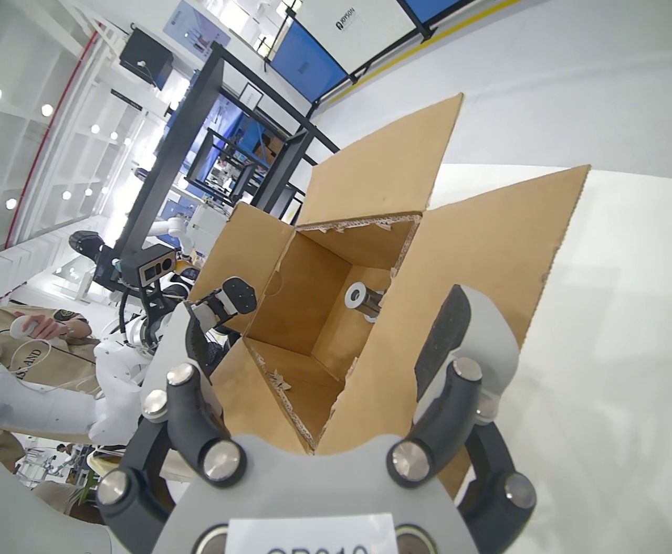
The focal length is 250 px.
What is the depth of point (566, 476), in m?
0.19
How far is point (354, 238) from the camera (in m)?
0.38
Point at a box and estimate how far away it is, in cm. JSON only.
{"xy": [473, 253], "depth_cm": 14.5}
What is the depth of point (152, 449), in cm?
7.0
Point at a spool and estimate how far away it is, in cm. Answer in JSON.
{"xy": [356, 297], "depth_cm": 40.5}
